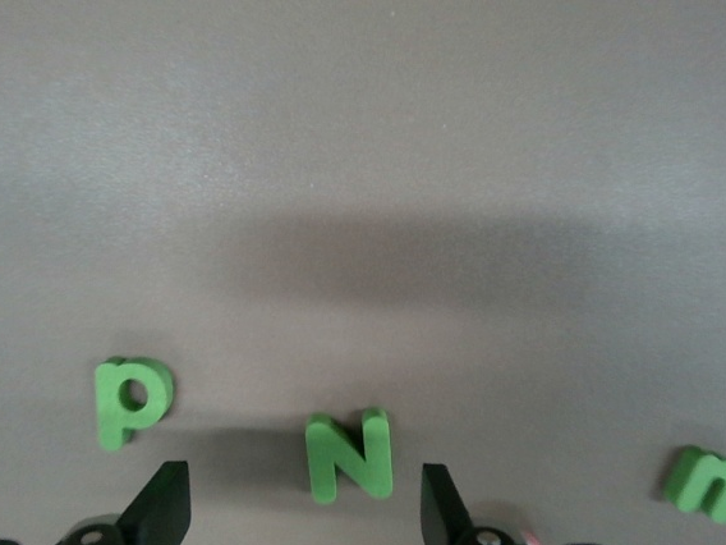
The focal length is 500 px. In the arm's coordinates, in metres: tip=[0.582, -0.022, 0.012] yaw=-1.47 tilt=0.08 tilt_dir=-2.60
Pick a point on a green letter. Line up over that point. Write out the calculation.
Green letter: at (332, 450)
Spot straight below the gripper: (305, 478)
Error right in the picture ≈ 0.010 m
Error up in the picture ≈ 0.011 m
Picture right, in the arm's axes = (cos(yaw), sin(yaw)) = (cos(-1.47), sin(-1.47)) = (0.101, -0.995)
Picture up, in the arm's axes = (-sin(yaw), cos(yaw)) = (0.995, 0.101)
Move = error right * picture right + error up * picture up = 0.010 * (0.101, -0.995) + 0.011 * (0.995, 0.101) = (0.012, -0.009) m
Goal = tip + move = (0.582, -0.022) + (0.012, -0.009) = (0.594, -0.031) m
Distance to move = sqrt(0.012^2 + (-0.009)^2) = 0.015 m
Lined up to begin with (within 0.02 m)? 0.015 < 0.02, so yes
